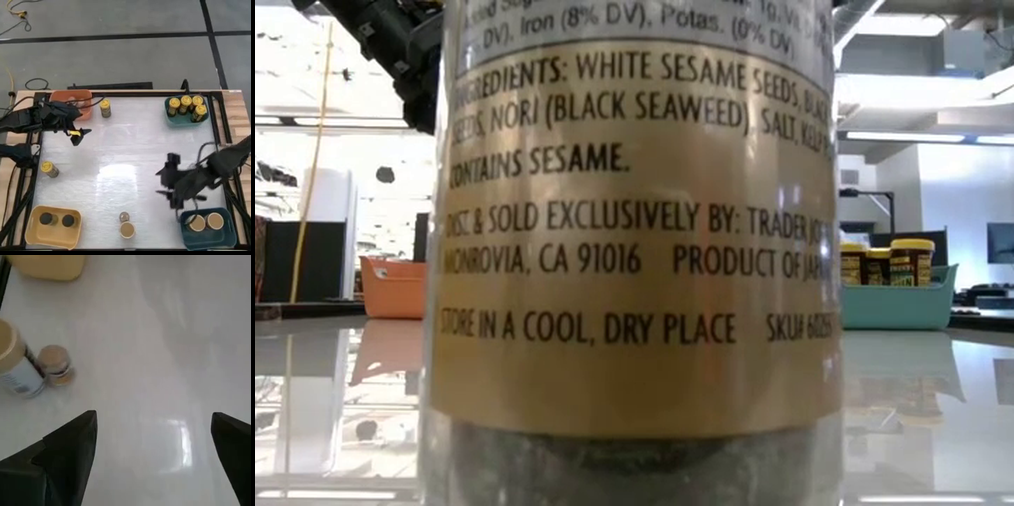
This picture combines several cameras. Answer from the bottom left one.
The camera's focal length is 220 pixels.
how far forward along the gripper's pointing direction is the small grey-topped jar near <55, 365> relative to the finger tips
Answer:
17.5 cm.
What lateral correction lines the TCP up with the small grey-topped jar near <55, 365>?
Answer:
Left 11.1 cm.
